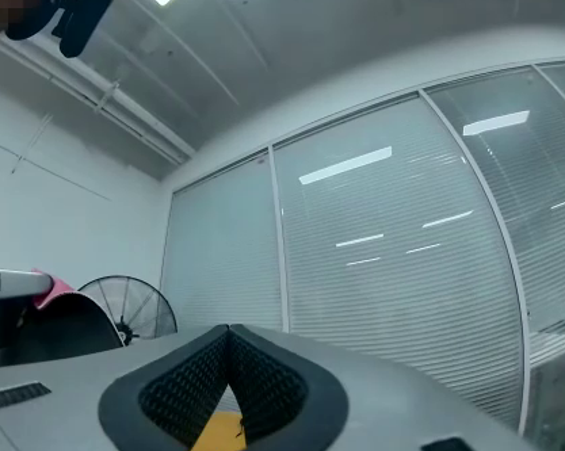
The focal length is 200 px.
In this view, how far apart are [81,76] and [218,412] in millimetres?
2325

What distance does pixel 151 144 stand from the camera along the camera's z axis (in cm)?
151.0

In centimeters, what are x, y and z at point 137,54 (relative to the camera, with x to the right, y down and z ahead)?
(-129.0, -169.4, 130.7)

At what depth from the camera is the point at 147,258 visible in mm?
1503

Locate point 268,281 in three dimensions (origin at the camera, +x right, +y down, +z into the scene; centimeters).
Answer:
(-6.6, 29.4, 106.5)

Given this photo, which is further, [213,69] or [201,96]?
[201,96]

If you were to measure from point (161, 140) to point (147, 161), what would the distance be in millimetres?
410

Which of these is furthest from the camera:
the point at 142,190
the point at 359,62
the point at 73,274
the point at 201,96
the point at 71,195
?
the point at 201,96

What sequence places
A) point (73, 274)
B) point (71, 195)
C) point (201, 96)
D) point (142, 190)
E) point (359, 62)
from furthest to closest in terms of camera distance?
point (201, 96) → point (142, 190) → point (359, 62) → point (71, 195) → point (73, 274)

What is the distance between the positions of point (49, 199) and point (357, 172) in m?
2.04

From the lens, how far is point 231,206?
1.36m

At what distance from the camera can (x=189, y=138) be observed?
75.71 inches

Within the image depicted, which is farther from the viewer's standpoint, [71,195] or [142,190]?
[142,190]

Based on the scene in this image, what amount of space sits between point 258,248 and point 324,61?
5.385 feet

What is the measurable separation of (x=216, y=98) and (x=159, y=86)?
651 mm

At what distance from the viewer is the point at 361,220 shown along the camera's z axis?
0.99 metres

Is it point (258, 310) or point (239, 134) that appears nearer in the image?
point (258, 310)

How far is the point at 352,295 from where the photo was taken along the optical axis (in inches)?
34.76

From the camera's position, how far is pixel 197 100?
6.562 feet

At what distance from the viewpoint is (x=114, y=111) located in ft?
3.79

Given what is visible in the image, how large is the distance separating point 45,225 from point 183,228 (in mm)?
1050

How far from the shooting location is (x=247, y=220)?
126.5 cm

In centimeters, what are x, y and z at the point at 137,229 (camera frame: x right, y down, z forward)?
(-125.2, 3.4, 149.4)
